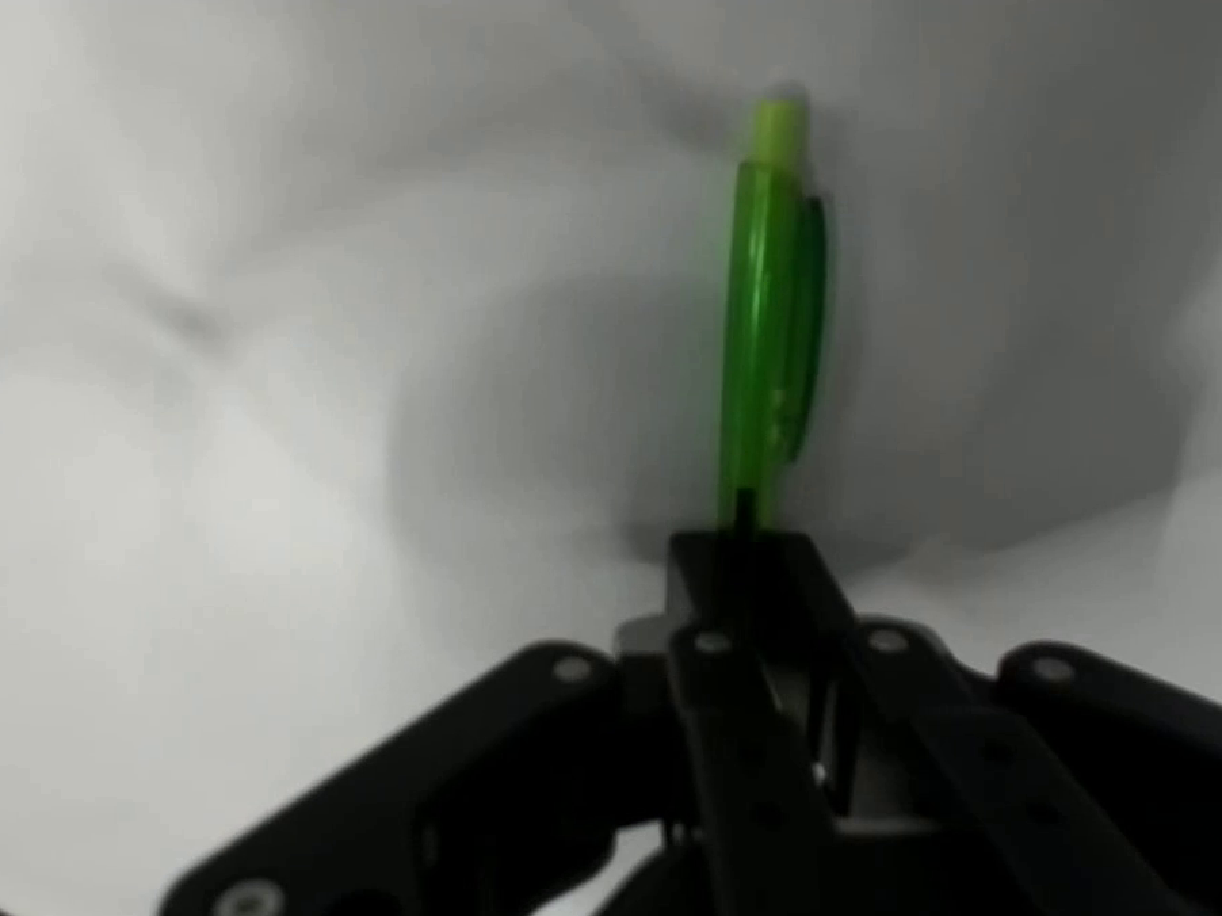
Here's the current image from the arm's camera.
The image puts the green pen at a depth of 16 cm.
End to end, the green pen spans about 7 cm.
